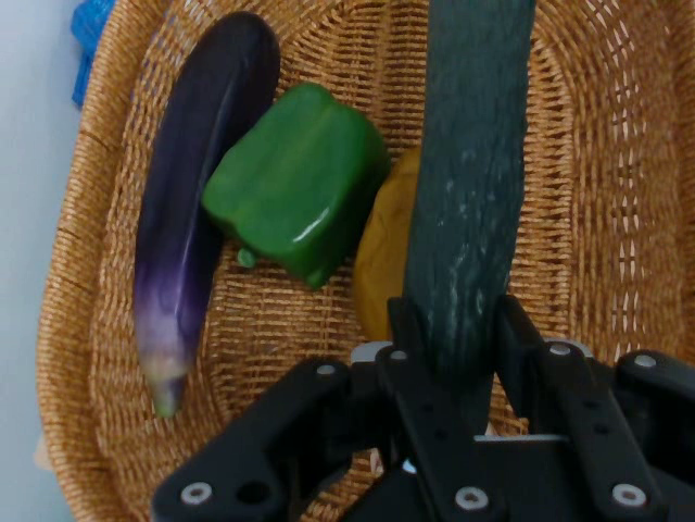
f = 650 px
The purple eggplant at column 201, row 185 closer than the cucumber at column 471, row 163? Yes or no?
no
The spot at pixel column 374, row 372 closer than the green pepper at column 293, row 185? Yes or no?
yes
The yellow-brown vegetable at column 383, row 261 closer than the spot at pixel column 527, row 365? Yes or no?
no
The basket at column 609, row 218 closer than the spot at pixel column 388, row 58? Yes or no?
yes
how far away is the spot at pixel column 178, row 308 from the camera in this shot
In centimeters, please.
I'd say 29 centimeters.
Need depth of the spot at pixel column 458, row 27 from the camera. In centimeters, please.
19 centimeters.
